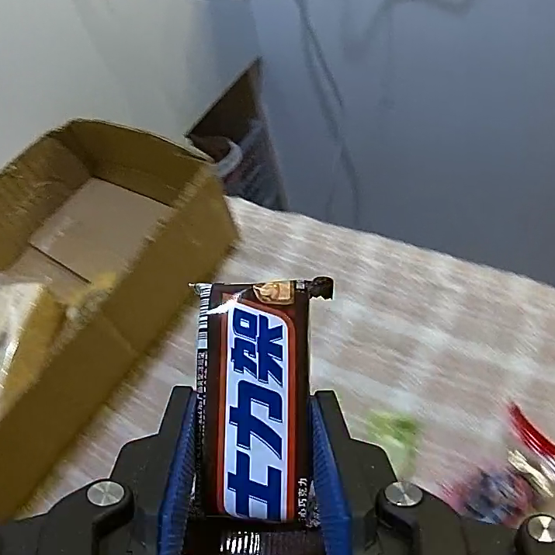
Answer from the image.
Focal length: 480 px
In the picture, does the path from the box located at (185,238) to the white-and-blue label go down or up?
Down.
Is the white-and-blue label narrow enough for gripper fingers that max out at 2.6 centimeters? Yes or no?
Yes.
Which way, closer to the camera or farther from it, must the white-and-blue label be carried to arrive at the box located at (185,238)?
Farther.
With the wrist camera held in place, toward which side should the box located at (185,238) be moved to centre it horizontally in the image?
Right.
